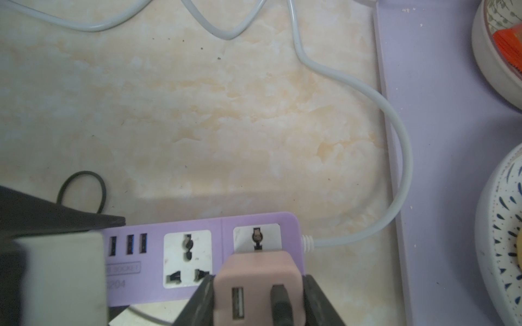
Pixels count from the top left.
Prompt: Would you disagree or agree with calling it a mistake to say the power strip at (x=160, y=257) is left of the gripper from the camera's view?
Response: disagree

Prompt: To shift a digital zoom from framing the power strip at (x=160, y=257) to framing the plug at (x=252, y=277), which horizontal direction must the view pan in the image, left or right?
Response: right

